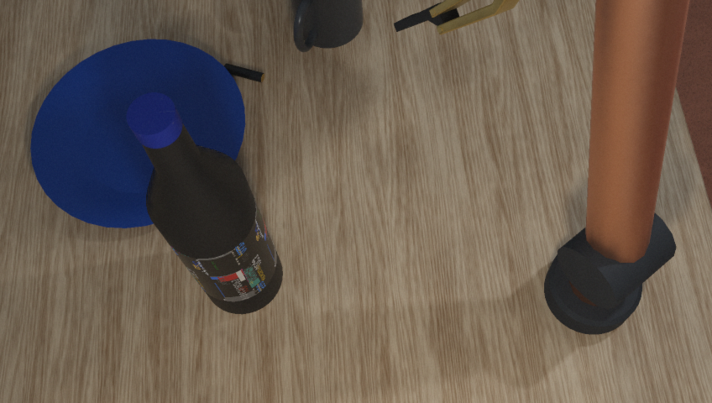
Question: Give the depth of the mug at (326, 23) relative to the camera. Give it in mm. Digits only.
Answer: 810

Question: Could you estimate how far the spot at (34, 44) is from the camera? Give it in mm. Digits only.
Answer: 874

Question: Which one is closer to the lens, the plate at (98, 135) or the bottle at (206, 211), in this image?
Answer: bottle

Question: Camera-to-spot at (37, 113) range? Give it in mm. Digits only.
Answer: 836

Question: So is the battery at (244, 72) further from the camera than 300 mm, would you say?
Answer: yes

